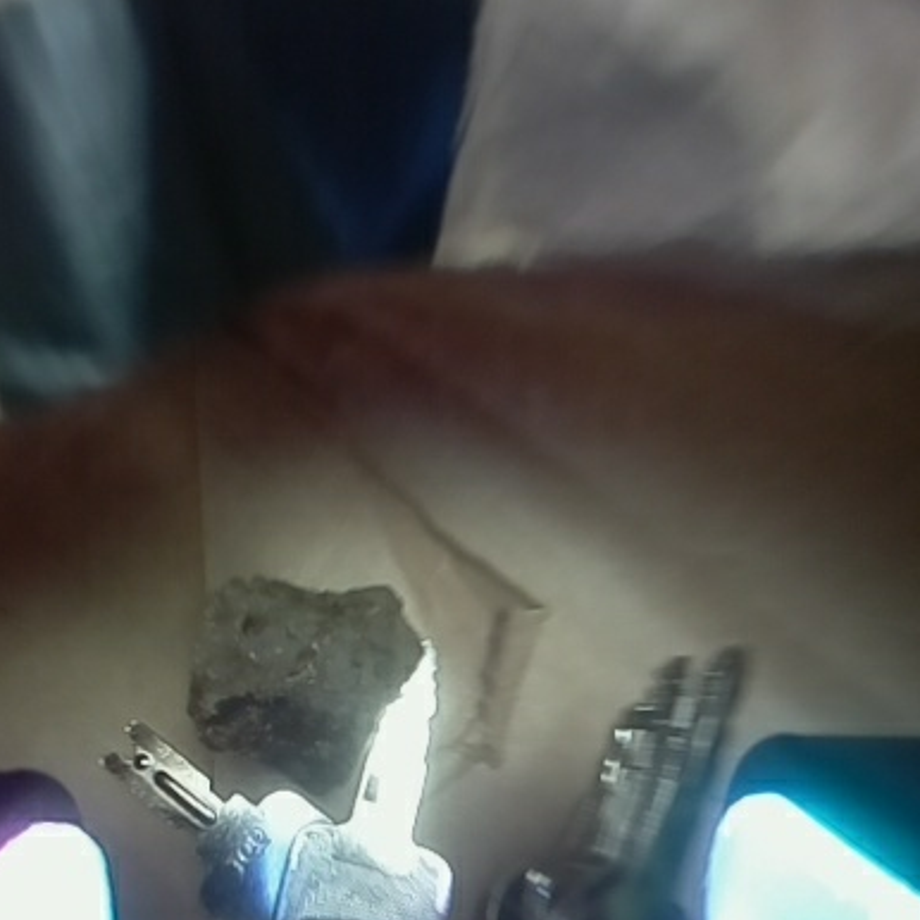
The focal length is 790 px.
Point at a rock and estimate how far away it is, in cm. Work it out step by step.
Location: (299, 668)
Opposite edges: (192, 675), (399, 693)
Size in pixels = √((399 − 192)² + (693 − 675)²) = 208 px
True size ≈ 3.1 cm
Depth = focal length × true size / size in pixels = 790 × 3.1 / 208 = 11.8 cm
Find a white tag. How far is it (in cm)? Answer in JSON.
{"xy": [334, 878], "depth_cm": 12.2}
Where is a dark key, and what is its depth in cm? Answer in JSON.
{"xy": [644, 782], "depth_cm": 12.8}
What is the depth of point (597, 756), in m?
0.13
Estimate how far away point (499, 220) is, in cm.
6.0
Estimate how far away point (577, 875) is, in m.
0.12
